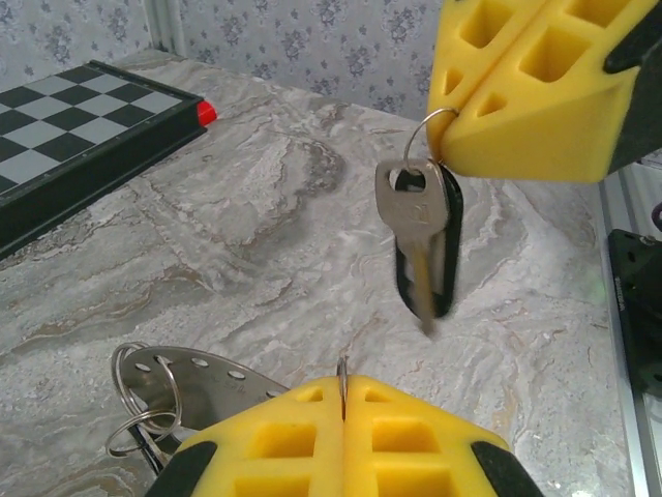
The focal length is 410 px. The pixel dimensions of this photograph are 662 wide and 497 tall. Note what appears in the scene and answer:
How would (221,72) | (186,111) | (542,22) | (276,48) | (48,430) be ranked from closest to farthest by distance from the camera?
(542,22), (48,430), (186,111), (221,72), (276,48)

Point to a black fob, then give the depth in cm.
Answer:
[450, 259], 10.7 cm

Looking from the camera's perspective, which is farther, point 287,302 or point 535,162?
point 287,302

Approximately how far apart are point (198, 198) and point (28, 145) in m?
0.161

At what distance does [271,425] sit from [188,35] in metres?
0.825

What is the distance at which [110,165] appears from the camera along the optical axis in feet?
1.309

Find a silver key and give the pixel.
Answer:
(412, 223)

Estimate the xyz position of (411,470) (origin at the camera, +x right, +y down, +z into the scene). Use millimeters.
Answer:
(11, 32, 58)

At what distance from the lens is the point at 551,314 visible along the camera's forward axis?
35.4cm

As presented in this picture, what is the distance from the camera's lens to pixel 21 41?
20.64 inches

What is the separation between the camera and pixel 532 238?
425mm

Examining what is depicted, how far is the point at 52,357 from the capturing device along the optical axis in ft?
0.909

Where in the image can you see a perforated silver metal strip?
(197, 371)

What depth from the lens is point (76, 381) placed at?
26.7cm

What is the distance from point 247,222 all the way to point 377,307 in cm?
15.3

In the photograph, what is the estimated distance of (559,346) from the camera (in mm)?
330

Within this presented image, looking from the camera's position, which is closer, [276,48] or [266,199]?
[266,199]

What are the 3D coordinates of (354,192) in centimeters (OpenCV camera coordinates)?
(2.0, -6.3, 44.9)

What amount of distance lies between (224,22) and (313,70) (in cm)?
17.6

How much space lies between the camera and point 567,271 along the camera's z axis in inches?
15.56
